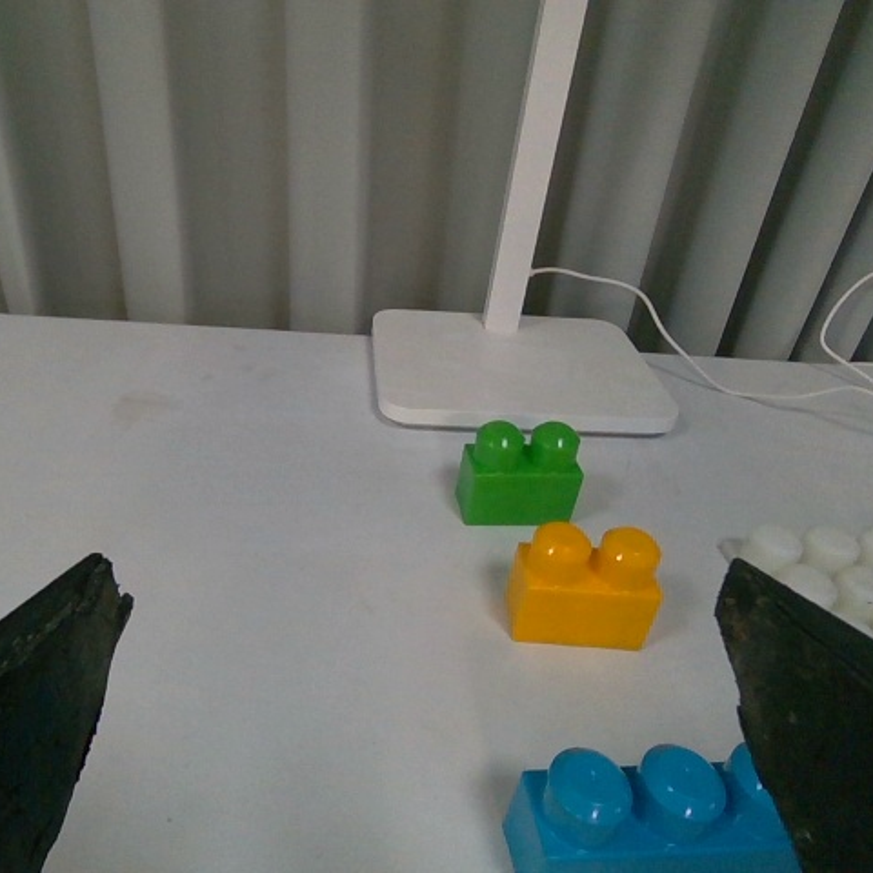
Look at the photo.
open gripper how much for the yellow block?
Answer:
approx. 68 millimetres
Quick one: depth of the yellow block?
Answer:
approx. 332 millimetres
